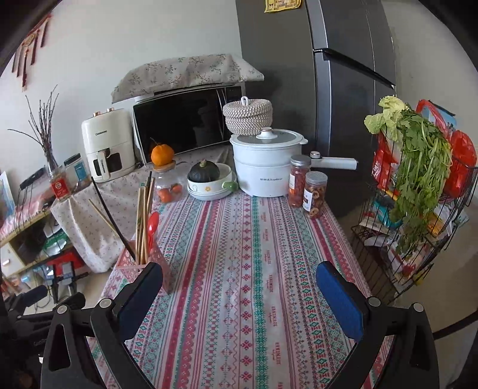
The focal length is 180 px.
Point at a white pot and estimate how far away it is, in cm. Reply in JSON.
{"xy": [263, 156], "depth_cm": 47.9}
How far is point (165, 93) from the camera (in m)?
0.532
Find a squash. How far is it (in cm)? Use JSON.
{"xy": [205, 171], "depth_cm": 56.0}
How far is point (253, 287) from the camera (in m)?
0.330
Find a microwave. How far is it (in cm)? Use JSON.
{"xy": [186, 119], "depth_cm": 62.6}
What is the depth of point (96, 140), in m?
0.520
